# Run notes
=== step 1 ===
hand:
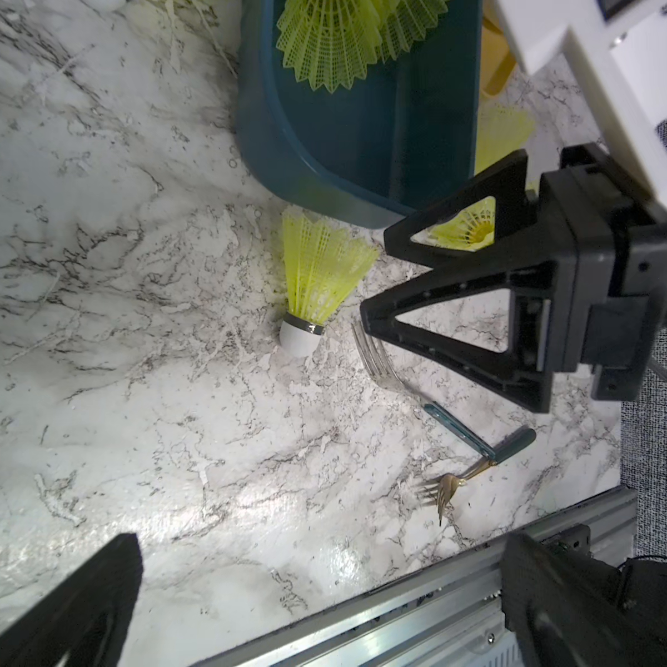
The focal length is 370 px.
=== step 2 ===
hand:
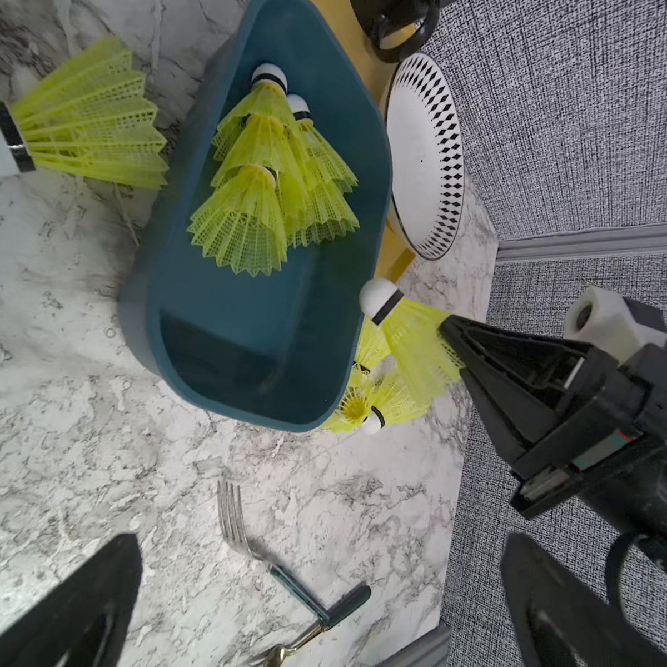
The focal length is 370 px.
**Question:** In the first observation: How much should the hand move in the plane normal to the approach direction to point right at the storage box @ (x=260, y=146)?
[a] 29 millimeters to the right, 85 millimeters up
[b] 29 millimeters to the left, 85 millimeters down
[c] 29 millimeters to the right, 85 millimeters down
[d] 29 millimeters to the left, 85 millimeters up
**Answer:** d

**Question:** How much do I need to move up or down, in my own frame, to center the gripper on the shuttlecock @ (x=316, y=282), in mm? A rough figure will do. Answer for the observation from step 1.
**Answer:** 17 millimeters up

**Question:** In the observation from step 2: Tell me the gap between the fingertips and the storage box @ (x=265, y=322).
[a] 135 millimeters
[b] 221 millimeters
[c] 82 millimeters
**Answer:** b

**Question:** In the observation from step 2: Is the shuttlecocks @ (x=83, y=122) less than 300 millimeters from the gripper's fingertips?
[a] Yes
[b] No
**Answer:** a

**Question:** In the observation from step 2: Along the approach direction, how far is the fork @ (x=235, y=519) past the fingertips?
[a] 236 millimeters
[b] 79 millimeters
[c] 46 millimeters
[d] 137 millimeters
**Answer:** d

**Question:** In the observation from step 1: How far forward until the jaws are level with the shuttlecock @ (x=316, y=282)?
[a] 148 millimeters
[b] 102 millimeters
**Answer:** a

